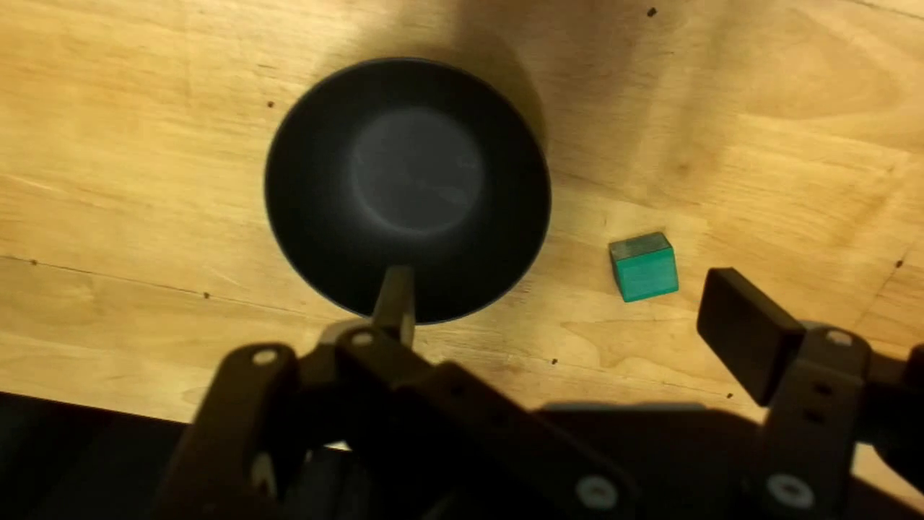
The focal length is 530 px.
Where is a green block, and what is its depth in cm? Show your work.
Position in the image: (646, 276)
Edge pixels: (613, 274), (675, 259)
Apparent size = √((675 - 613)² + (274 - 259)²) = 64 px
True size ≈ 4.5 cm
Depth = focal length × true size / apparent size = 530 × 4.5 / 64 = 37.3 cm
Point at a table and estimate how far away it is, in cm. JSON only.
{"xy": [108, 144], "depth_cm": 38.0}
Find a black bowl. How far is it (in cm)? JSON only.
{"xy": [419, 173], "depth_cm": 38.0}
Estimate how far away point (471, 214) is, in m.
0.388
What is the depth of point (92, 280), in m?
0.438
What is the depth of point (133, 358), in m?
0.476
